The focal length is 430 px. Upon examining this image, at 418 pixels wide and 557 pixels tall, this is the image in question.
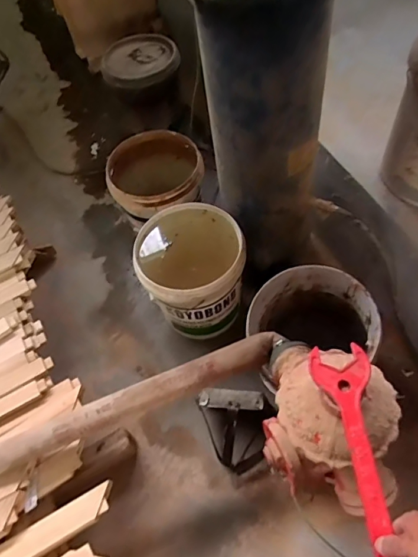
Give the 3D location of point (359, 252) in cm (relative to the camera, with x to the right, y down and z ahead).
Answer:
(41.1, -7.2, 117.4)

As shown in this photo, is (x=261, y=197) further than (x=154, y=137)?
No

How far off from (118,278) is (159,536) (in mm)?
780

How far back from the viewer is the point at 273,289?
1.076 meters

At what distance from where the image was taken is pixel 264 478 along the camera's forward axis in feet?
3.704

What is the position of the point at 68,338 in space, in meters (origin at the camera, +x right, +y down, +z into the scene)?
(-0.444, 0.189, 1.351)

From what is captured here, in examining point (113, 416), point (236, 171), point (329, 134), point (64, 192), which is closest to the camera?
point (113, 416)

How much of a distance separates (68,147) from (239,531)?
1.520m

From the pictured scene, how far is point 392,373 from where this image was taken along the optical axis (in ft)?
3.971

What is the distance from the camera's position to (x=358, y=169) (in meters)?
1.244

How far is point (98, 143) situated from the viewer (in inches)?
68.91

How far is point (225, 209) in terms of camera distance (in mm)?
1188

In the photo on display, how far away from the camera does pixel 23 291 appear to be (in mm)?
1240

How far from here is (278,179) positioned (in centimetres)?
104.4

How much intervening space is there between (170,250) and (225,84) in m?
0.453

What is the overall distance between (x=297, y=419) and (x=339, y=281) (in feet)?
1.368

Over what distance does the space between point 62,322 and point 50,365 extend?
0.255 meters

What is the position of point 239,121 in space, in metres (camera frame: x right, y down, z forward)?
(0.067, -0.343, 0.940)

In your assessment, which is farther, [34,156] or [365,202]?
[34,156]

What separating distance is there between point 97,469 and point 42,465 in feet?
0.499

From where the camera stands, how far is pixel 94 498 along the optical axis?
3.140 ft

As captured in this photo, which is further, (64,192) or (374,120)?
(64,192)

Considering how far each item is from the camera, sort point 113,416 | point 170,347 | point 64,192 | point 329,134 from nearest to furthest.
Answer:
1. point 113,416
2. point 329,134
3. point 170,347
4. point 64,192
